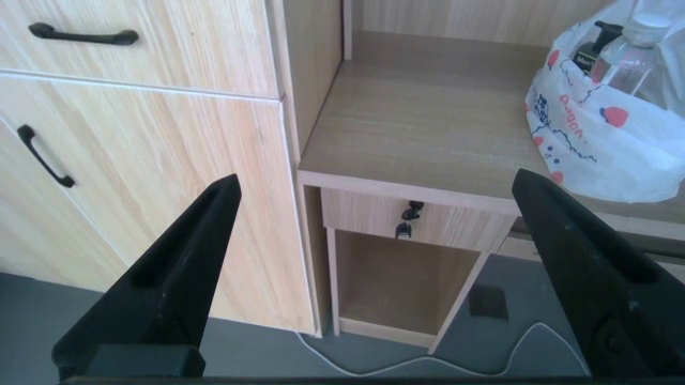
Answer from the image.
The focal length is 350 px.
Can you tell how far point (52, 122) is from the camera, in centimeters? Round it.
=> about 50 cm
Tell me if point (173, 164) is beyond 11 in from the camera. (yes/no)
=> yes
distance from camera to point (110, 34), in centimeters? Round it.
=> about 39 cm
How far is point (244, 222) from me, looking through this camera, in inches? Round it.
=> about 24 in
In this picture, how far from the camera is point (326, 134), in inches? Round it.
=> about 21 in
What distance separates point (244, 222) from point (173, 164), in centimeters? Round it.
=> about 15 cm
